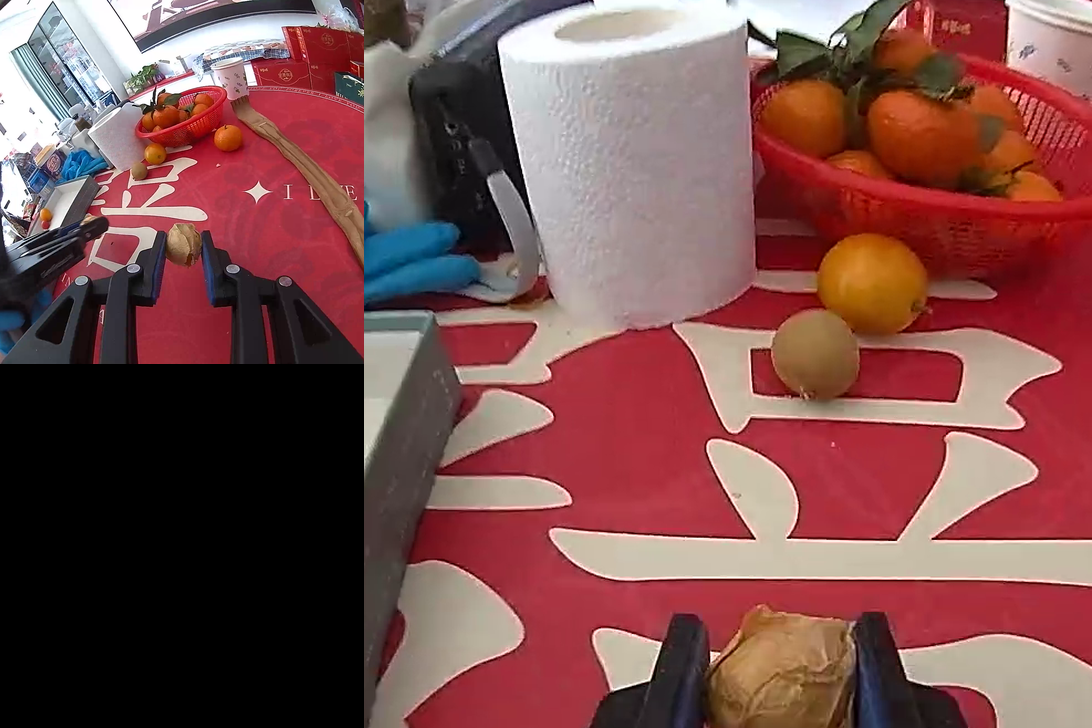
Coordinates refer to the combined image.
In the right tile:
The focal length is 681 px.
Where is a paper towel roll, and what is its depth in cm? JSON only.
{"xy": [637, 163], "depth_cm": 18.5}
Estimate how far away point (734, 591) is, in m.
0.171
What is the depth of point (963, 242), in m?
0.220
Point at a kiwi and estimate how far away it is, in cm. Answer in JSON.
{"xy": [814, 354], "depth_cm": 19.8}
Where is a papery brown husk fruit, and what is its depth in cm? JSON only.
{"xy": [781, 700], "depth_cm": 10.2}
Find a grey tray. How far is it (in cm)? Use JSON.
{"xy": [383, 506], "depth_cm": 15.6}
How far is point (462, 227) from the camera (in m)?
0.244
